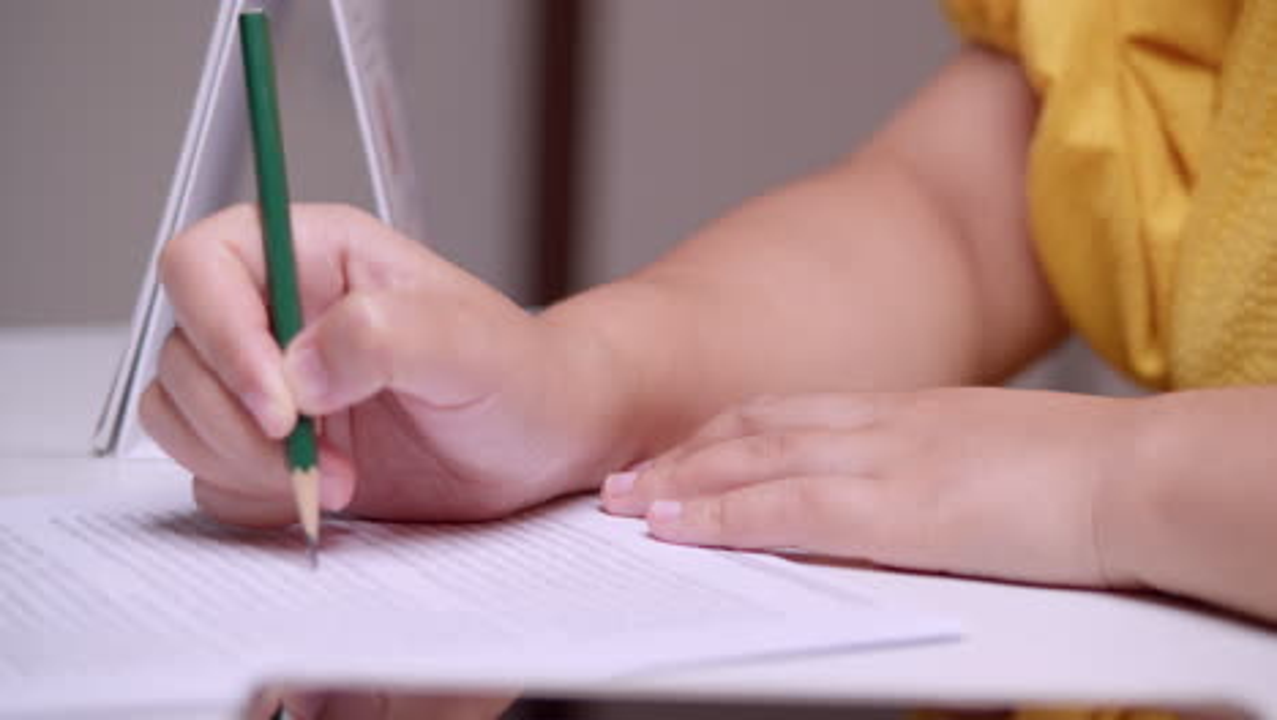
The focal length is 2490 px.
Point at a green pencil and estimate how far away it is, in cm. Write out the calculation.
Location: (279, 252)
Opposite edges: (252, 12), (312, 563)
Size in the image = √((312 - 252)² + (563 - 12)²) = 554 px
True size ≈ 14.5 cm
Distance = focal length × true size / size in the image = 2490 × 14.5 / 554 = 65.2 cm
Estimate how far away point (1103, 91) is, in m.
0.873
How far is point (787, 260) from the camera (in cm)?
88.2
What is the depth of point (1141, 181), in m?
0.866
